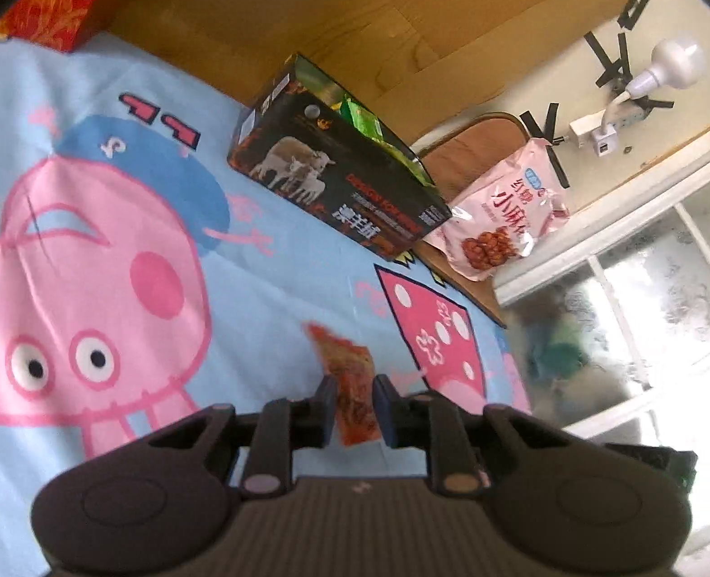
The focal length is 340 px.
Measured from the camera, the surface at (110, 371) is 10.6 cm away.
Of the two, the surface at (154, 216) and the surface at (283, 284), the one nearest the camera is the surface at (154, 216).
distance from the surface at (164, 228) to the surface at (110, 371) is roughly 8.5 cm
